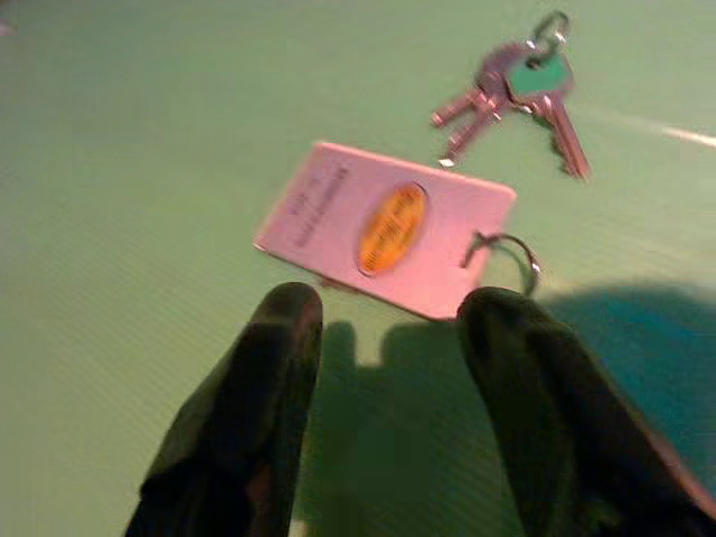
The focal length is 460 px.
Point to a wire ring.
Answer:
(509, 252)

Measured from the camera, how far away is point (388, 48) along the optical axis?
0.183 meters

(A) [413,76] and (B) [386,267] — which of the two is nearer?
(B) [386,267]

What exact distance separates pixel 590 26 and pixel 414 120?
2.60 inches

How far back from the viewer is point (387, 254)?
0.145 m

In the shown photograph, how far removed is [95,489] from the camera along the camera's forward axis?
15.0 centimetres

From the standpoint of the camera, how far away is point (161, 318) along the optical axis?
0.554 ft

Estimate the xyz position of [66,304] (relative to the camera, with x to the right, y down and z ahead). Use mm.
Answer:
(-122, 14, 189)

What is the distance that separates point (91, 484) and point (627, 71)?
220mm

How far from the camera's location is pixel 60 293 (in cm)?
19.2

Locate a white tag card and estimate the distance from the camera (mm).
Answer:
(386, 224), 149 mm

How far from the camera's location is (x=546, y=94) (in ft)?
0.489

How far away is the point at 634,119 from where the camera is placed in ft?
0.451

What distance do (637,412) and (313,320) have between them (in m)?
0.059

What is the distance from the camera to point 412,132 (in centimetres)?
16.3

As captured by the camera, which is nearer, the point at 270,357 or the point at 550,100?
the point at 270,357

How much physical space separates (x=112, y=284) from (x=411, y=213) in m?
0.125

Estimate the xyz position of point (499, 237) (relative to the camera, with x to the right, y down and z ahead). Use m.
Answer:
(0.041, -0.010, 0.135)

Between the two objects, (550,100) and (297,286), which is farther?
(550,100)
